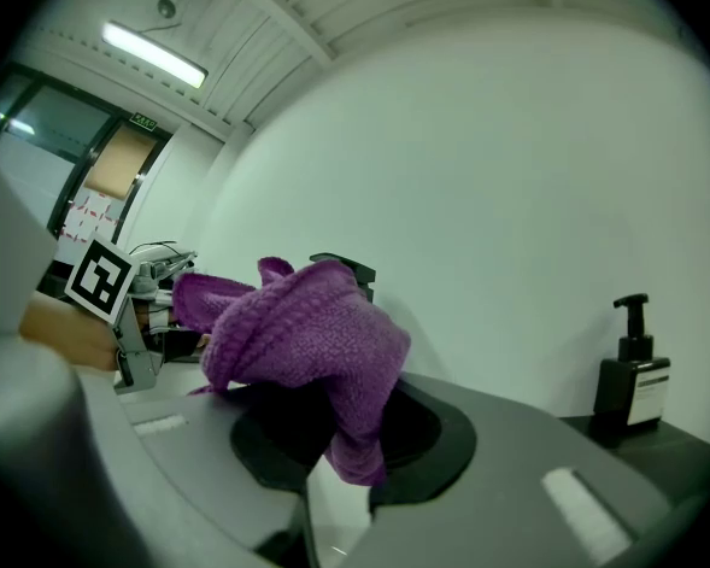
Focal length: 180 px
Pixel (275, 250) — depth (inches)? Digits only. 20.2
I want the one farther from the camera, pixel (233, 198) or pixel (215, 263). pixel (233, 198)
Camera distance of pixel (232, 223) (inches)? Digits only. 34.8
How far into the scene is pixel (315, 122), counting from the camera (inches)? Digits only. 26.2
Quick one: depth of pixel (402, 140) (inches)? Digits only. 13.4
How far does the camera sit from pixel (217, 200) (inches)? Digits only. 58.0
